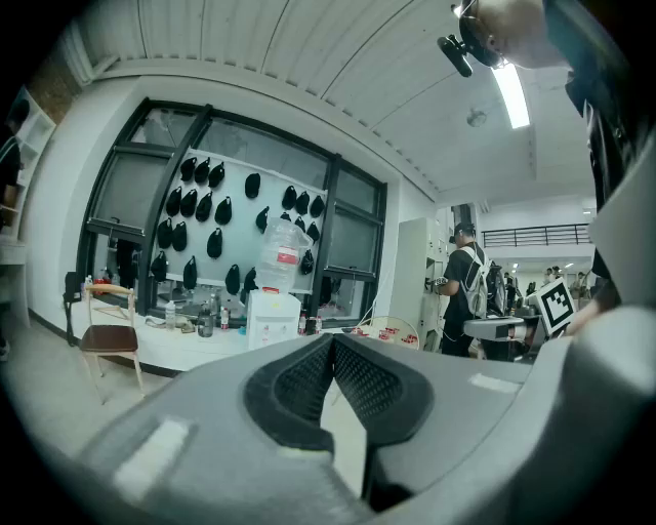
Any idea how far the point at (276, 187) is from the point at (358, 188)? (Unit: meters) 1.16 metres
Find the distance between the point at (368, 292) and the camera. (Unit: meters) 2.16 metres
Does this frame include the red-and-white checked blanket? no
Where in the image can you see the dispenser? (274, 318)
